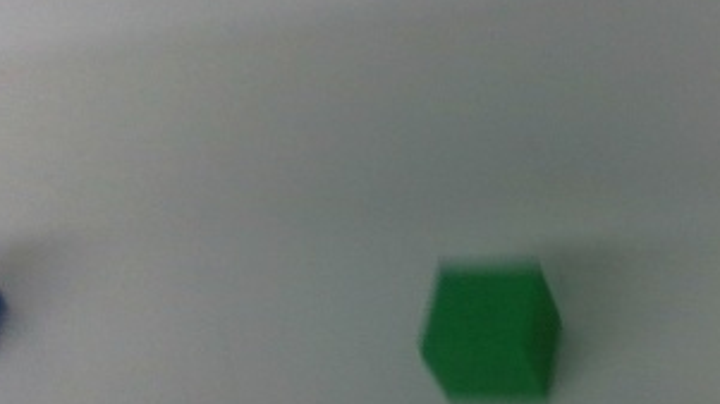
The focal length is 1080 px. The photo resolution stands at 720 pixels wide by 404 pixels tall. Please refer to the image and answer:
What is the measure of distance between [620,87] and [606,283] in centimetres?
13.3

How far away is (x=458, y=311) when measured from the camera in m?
0.492

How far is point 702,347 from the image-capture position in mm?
487

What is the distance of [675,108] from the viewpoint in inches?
22.93

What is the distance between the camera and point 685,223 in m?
0.533

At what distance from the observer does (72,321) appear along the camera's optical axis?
24.97 inches

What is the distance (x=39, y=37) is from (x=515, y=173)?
384mm

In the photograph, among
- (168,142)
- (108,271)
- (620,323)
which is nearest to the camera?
(620,323)

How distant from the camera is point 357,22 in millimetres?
712

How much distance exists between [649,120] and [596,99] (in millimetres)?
36

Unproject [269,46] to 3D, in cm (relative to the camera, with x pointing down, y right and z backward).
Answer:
(-10.0, -5.7, -72.5)

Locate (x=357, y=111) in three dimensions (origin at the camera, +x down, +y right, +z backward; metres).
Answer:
(-0.054, -0.001, -0.663)

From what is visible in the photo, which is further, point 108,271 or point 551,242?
point 108,271

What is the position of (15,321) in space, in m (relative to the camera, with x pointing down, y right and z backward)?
(0.069, -0.195, -0.650)

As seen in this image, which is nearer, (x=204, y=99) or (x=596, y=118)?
(x=596, y=118)

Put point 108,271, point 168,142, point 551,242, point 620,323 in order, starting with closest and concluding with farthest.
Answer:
point 620,323 → point 551,242 → point 108,271 → point 168,142

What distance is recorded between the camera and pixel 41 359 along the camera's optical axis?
2.052ft

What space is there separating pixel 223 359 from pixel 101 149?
19.8 cm

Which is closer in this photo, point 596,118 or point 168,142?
point 596,118

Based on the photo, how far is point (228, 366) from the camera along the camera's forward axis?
57.8cm

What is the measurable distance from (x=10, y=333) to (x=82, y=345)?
0.166 ft

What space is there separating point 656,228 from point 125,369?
292 mm

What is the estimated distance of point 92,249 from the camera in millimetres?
664
